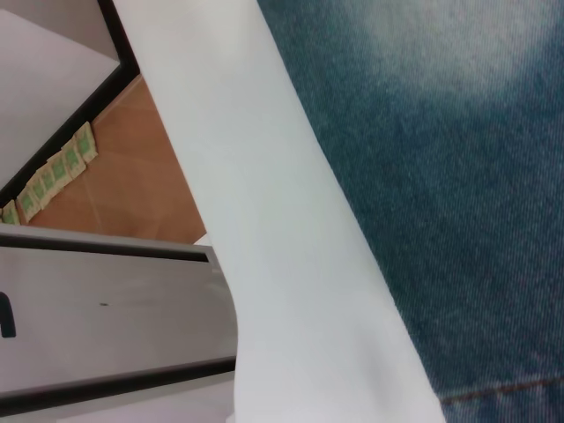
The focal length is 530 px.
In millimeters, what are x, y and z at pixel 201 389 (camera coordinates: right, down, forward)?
(-89, 181, 552)

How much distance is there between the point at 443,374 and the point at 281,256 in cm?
8.6

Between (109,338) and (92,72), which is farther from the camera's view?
(92,72)

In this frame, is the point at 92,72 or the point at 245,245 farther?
the point at 92,72

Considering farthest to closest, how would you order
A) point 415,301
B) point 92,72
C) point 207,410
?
1. point 92,72
2. point 207,410
3. point 415,301

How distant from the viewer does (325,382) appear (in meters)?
0.225

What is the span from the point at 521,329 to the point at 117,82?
1.452 metres

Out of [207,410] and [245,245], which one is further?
[207,410]

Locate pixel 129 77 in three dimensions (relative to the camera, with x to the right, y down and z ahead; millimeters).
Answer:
(-432, -372, 1472)

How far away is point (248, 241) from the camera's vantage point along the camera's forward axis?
0.256 m

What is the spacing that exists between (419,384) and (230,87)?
0.168 meters

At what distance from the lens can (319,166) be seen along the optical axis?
24.0 cm

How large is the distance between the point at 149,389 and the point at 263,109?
339 millimetres

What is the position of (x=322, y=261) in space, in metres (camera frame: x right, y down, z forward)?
(0.015, 0.021, 0.233)

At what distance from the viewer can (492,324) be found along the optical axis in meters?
0.192

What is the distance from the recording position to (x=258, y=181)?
0.257 meters

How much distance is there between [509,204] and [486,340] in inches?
1.97

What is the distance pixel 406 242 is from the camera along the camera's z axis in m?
0.213

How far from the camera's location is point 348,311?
0.223 m

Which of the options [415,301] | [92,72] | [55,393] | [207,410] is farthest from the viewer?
[92,72]

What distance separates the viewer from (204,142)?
28.0cm

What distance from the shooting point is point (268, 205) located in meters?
0.252

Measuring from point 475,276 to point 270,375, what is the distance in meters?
0.101
